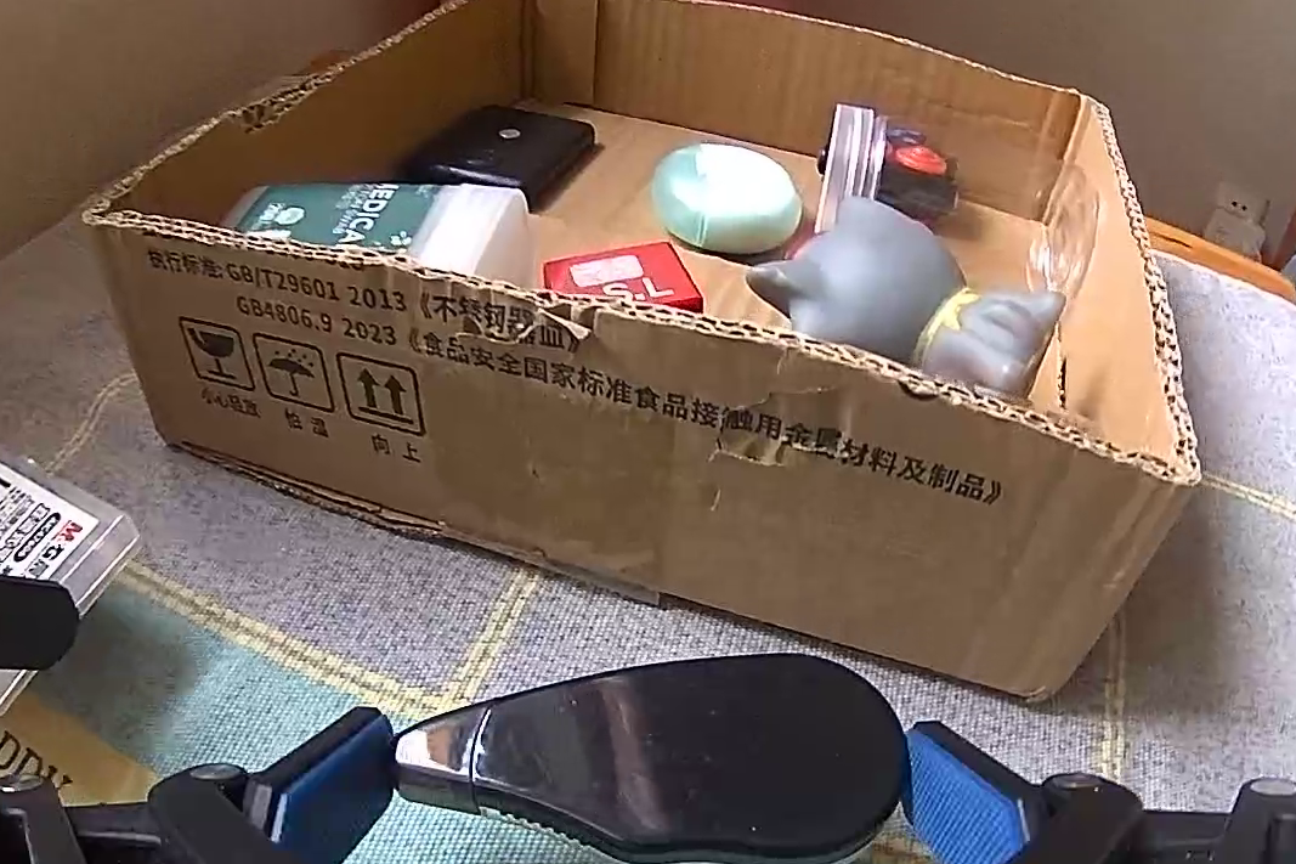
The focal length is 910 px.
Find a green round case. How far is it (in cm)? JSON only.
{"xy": [728, 196], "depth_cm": 28.5}
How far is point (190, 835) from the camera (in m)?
0.08
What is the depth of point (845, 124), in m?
0.27
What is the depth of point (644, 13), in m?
0.34
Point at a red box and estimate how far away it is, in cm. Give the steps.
Pixel: (624, 275)
Endpoints: (550, 260), (692, 279)
Apparent size = √((692 − 550)² + (279 − 260)²) = 143 px
Real size ≈ 3.8 cm
Distance from the camera = focal length × real size ÷ apparent size = 910 × 3.8 ÷ 143 = 24.2 cm
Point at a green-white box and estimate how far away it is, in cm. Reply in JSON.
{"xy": [388, 220], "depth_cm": 21.7}
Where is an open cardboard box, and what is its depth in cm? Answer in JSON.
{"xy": [632, 436], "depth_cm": 17.7}
